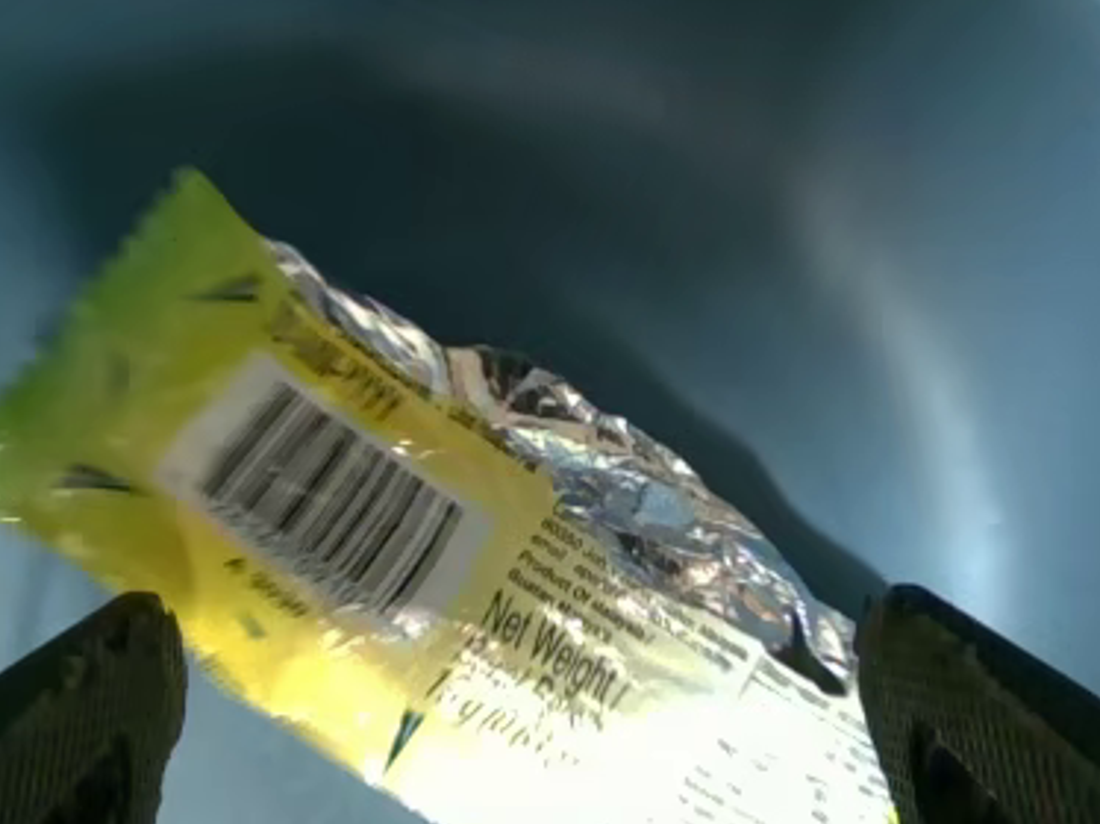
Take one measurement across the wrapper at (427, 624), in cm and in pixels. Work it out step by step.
Real size: about 4.7 cm
Endpoints: (338, 761), (577, 397)
Apparent size = sqrt((577 - 338)^2 + (761 - 397)^2) = 435 px
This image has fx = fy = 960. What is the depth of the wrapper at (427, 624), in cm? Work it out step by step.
Distance from the camera = focal length * real size / apparent size = 960 * 4.7 / 435 = 10.4 cm
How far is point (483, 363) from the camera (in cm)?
10.7
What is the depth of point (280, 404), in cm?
9.8
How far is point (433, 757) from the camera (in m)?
0.102
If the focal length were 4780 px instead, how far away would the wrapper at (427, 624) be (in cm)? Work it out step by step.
Distance from the camera = focal length * real size / apparent size = 4780 * 4.7 / 435 = 51.6 cm
